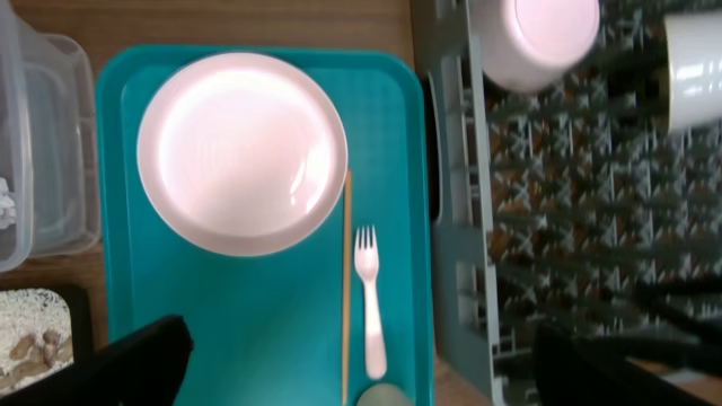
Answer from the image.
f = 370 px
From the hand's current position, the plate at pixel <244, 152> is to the left.
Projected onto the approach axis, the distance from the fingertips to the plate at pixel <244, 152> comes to 26.7 cm.
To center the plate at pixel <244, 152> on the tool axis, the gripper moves 11.3 cm left and 3.9 cm down.
